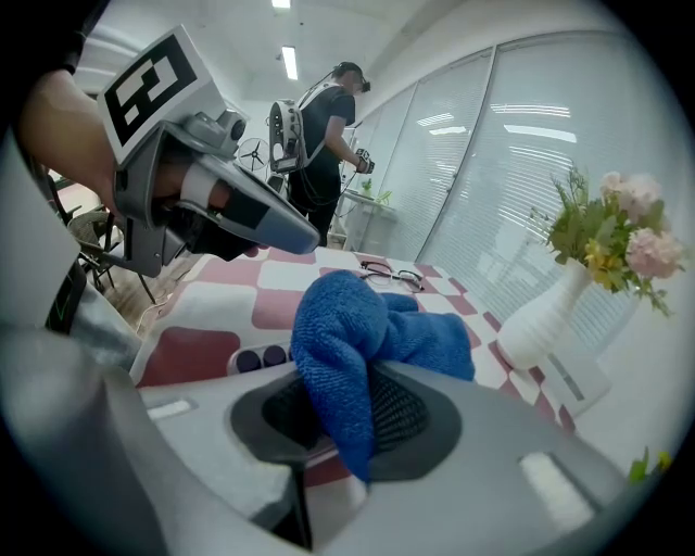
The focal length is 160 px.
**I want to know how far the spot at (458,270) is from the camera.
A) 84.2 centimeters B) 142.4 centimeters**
A

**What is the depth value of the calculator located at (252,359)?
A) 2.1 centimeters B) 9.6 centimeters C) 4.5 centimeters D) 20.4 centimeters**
B

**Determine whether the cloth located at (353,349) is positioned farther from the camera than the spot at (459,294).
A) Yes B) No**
B

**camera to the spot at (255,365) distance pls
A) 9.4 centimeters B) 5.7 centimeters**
A

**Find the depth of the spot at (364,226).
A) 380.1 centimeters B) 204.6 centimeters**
B

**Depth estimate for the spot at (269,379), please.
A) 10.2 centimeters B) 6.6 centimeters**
B

